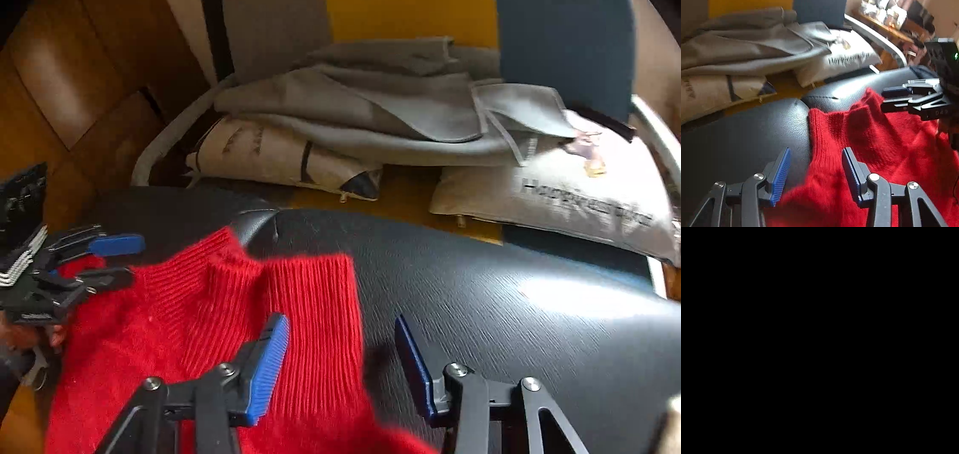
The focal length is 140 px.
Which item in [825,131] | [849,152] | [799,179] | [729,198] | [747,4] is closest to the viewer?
[729,198]

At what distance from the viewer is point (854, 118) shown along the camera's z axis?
0.182 meters

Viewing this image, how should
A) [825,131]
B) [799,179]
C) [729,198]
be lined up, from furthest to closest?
[825,131] > [799,179] > [729,198]

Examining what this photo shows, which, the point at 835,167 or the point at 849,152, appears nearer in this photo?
the point at 849,152

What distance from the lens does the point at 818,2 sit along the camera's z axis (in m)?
0.551

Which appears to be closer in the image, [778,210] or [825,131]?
[778,210]

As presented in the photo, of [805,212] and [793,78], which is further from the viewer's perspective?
[793,78]

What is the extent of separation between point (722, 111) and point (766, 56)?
0.208 metres

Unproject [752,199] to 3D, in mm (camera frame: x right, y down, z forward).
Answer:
(-34, 44, 55)

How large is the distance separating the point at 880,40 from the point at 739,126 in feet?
2.478

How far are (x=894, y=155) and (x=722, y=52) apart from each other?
1.535 ft

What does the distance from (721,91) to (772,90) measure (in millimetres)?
158

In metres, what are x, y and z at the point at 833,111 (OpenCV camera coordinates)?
(0.019, -0.002, 0.206)

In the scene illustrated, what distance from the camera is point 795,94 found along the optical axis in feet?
1.468

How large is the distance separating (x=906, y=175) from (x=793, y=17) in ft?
2.172

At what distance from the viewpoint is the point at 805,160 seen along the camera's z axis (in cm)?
15.2

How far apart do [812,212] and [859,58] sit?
0.625 metres

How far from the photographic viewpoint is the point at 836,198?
0.120m

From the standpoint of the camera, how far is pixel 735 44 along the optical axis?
1.065 ft

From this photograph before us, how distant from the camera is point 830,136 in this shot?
0.172m

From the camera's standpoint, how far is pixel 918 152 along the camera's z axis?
0.169m

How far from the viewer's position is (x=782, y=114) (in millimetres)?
179

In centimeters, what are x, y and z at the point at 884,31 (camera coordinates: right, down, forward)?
(52.7, -65.4, 89.3)
